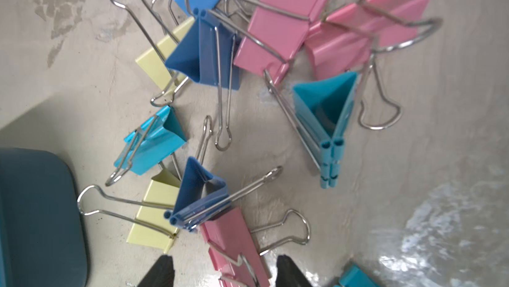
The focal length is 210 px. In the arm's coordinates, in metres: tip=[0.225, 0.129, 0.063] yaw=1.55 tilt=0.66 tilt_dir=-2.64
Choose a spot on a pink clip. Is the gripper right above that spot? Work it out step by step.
Pink clip: at (239, 246)
Spot straight below the gripper: (249, 241)
Error right in the image ~ -0.005 m
Error up in the image ~ -0.002 m
Image right, in the arm's axes = (cos(yaw), sin(yaw)) = (cos(1.55), sin(1.55)) = (0.021, 1.000)
Image up, in the arm's axes = (-sin(yaw), cos(yaw)) = (-1.000, 0.021)
Move = error right * image right + error up * image up = -0.005 * (0.021, 1.000) + (-0.002) * (-1.000, 0.021) = (0.002, -0.005) m
New position = tip + move = (0.225, 0.129) + (0.002, -0.005) = (0.227, 0.124) m
Distance to move = sqrt(0.002**2 + (-0.005)**2) = 0.005 m
Lined up (within 0.02 m)? 0.005 < 0.02, so yes
